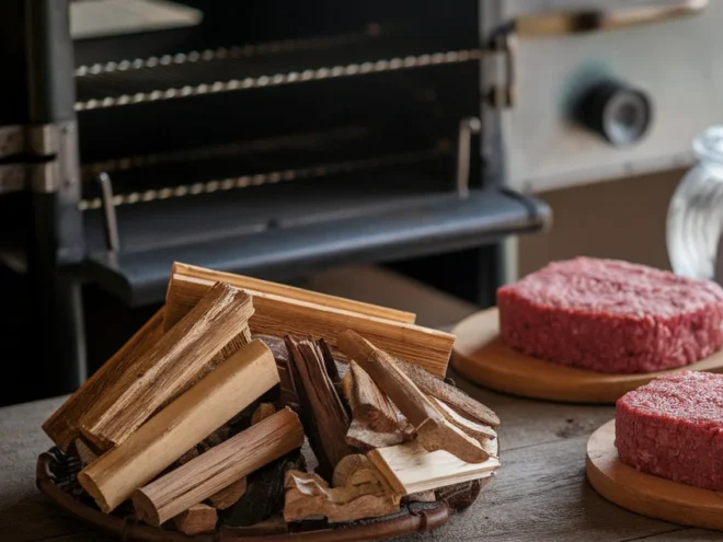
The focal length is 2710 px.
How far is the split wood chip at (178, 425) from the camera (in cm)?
159.7
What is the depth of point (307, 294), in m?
1.715
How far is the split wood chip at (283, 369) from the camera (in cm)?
164.8
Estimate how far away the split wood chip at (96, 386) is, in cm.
166.7
